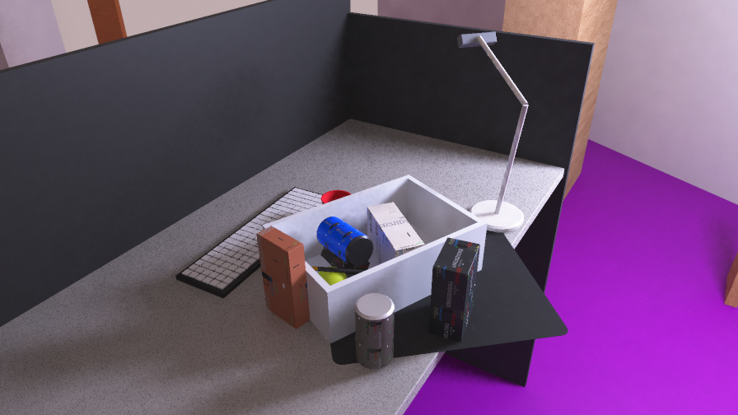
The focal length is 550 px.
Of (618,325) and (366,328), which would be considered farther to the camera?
(618,325)

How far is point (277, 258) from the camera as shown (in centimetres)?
97.9

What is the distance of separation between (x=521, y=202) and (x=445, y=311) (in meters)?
0.555

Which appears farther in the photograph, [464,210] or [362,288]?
[464,210]

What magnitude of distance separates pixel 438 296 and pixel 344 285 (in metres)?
0.167

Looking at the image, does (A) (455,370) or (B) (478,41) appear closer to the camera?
(B) (478,41)

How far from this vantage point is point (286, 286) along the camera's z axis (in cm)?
99.9

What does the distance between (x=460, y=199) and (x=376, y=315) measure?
2.068 ft

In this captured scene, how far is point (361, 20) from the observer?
172.8 cm

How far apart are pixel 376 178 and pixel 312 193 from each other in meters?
0.202

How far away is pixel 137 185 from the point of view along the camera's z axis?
48.67 inches

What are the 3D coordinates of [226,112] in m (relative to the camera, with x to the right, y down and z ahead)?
(-0.365, -0.243, 1.408)

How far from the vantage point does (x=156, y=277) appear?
1.176 m

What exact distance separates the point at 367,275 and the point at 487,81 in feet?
2.805

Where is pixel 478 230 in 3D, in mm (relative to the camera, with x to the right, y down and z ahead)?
(224, 46, 1120)

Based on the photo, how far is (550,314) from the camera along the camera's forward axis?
1.065 metres

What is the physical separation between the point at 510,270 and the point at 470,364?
1.090m

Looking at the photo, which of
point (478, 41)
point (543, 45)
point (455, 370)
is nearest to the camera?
point (478, 41)

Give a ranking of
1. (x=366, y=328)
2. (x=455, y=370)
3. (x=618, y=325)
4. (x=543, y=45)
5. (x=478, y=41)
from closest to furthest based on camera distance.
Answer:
(x=366, y=328), (x=478, y=41), (x=543, y=45), (x=455, y=370), (x=618, y=325)

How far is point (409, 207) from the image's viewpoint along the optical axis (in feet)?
4.350

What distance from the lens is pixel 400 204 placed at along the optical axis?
1319 mm

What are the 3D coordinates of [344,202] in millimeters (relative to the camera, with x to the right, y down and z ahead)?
(-54, -10, 1213)

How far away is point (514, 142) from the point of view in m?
1.205
